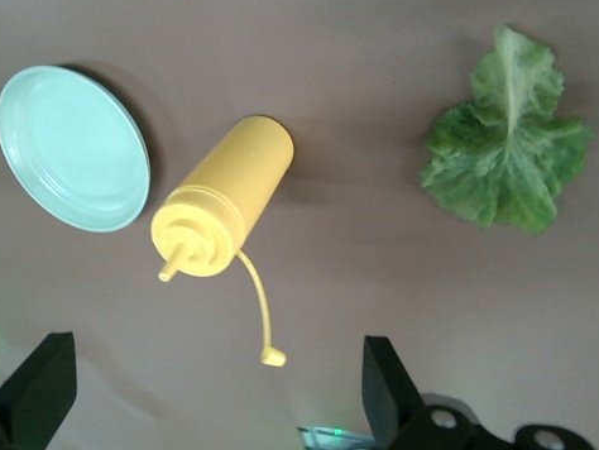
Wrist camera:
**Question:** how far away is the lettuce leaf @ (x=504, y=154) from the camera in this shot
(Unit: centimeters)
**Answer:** 38.3 cm.

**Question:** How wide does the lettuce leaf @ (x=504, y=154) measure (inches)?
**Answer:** 4.3 in.

